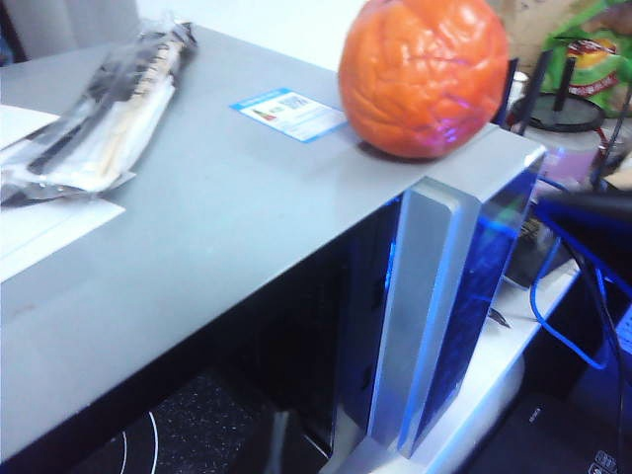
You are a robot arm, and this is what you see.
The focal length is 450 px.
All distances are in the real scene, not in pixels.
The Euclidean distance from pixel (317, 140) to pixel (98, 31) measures 18.2 inches.
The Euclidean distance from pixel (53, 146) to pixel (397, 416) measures 10.4 inches.
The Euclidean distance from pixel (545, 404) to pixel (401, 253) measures 22.6 inches.
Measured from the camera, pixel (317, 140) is 9.2 inches away.
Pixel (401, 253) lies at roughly 9.1 inches from the camera.
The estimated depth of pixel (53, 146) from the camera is 8.1 inches.
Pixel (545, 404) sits 26.3 inches from the camera.
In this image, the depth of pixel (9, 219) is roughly 6.7 inches.
